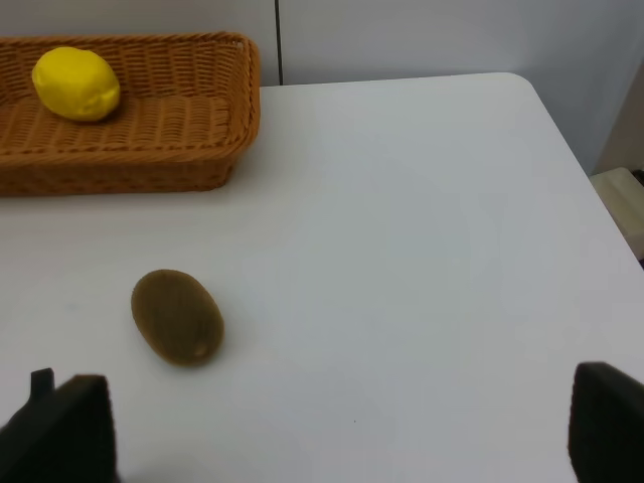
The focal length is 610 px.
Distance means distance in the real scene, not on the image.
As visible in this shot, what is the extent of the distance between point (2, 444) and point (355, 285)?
0.397 m

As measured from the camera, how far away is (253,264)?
1.618 feet

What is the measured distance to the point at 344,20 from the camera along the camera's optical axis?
25.36 inches

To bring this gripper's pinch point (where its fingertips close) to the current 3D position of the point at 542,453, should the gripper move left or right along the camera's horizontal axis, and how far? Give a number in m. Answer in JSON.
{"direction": "right", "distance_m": 0.134}

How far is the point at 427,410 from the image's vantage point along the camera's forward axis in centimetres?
40.7

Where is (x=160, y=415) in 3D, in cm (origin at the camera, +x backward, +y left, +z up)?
(-40.1, 10.6, -11.1)

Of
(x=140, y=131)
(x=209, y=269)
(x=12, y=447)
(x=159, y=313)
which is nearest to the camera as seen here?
(x=12, y=447)

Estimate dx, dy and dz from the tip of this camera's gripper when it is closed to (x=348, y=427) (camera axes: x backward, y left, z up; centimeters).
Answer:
(-27.8, -1.3, -8.9)

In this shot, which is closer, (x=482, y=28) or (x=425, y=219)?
(x=425, y=219)

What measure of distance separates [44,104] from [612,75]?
2.024ft

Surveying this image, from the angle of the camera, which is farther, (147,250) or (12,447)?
(147,250)

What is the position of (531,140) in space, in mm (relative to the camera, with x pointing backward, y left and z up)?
(-617, -208, 103)

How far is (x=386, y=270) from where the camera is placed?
1.614 feet

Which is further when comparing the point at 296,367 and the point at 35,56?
the point at 35,56

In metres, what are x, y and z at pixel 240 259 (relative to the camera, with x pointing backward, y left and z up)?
(-0.496, 0.067, -0.013)

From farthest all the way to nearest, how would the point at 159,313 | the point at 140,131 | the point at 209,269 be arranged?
the point at 140,131, the point at 209,269, the point at 159,313

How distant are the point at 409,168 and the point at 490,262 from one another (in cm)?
13.1

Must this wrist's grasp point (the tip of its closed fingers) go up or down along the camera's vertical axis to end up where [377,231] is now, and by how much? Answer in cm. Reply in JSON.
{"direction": "up", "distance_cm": 4.0}

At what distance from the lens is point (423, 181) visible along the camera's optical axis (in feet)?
1.868

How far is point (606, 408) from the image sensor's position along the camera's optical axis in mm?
104

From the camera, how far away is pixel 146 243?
505 millimetres

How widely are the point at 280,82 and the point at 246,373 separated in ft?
1.257

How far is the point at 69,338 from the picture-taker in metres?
0.439

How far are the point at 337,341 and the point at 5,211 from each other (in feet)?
1.004

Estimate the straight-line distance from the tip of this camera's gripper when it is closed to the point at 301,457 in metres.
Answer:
0.284

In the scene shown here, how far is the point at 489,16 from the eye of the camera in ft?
2.145

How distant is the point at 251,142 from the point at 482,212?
0.691 ft
